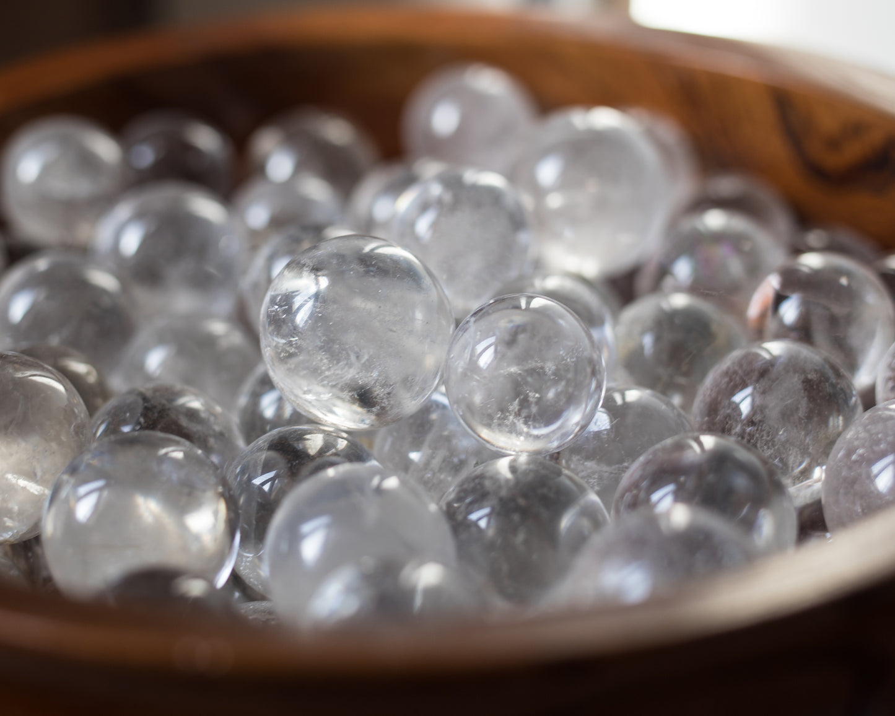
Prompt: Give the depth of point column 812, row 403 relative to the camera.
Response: 18.3 cm

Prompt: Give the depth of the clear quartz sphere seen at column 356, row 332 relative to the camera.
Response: 17.8 cm

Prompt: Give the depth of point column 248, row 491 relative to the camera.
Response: 17.7 cm

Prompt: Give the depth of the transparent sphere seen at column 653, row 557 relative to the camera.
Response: 14.9 cm

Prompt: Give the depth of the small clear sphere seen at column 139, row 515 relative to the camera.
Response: 16.2 cm

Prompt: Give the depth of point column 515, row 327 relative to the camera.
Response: 17.7 cm

